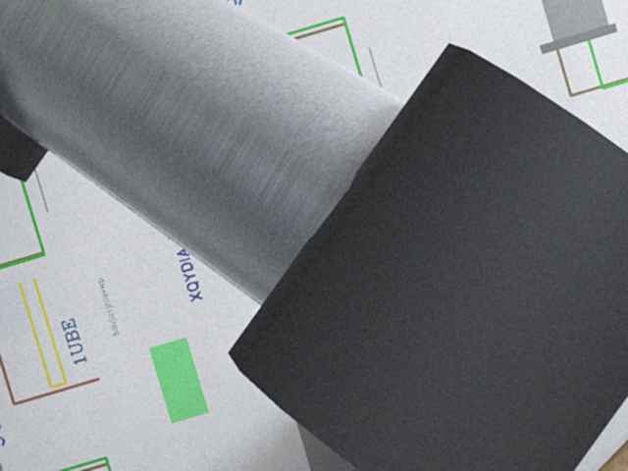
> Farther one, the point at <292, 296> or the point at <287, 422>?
The point at <287, 422>.
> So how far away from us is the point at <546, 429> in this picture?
55.2 cm.
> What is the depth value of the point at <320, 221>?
58.8 cm.
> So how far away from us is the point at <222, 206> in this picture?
62.0 cm.
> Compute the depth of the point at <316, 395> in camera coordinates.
54.9 cm.
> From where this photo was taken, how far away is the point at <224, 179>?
61.9 cm.
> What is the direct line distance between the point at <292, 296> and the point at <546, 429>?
7.7 cm.
